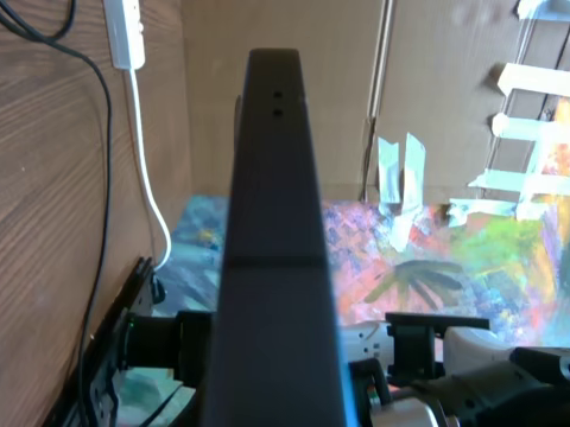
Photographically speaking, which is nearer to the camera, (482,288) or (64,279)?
(64,279)

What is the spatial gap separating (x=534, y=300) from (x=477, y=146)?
0.536 metres

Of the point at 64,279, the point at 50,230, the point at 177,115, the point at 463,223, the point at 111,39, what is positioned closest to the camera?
the point at 50,230

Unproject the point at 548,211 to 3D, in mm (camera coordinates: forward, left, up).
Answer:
(1022, -688, 5)

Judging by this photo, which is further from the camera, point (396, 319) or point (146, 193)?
point (146, 193)

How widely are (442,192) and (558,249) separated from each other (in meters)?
0.391

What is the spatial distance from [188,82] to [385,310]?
2.728 feet

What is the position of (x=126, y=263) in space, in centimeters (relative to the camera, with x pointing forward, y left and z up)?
(54.4, 22.7, -7.2)

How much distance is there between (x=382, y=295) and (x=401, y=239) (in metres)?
0.193

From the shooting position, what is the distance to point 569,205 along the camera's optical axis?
3.329ft

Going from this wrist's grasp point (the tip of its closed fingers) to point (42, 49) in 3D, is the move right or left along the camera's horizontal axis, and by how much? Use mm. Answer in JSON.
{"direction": "left", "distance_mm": 209}

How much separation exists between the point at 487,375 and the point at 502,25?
0.835 meters

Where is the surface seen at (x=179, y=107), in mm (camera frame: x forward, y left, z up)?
(814, 224, 226)

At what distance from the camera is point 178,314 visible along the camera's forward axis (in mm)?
466

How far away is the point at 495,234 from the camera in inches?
41.25

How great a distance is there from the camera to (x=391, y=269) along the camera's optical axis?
1091mm

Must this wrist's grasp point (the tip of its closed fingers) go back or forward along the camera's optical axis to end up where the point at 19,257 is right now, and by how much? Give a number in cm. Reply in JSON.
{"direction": "forward", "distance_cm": 21.5}

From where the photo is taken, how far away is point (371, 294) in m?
1.129

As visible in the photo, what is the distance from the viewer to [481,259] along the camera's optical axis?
108.1 centimetres

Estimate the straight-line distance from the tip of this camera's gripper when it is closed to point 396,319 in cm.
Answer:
45.0

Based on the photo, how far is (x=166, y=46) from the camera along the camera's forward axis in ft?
2.314

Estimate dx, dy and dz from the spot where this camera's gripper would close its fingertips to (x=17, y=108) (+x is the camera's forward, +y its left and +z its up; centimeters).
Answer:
(20.5, 21.1, 11.8)

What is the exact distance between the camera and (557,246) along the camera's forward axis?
1067 mm

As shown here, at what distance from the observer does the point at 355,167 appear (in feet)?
3.136

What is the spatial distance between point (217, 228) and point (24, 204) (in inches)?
28.68

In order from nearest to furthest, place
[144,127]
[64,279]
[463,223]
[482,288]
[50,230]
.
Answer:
[50,230]
[64,279]
[144,127]
[463,223]
[482,288]

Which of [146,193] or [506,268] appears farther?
[506,268]
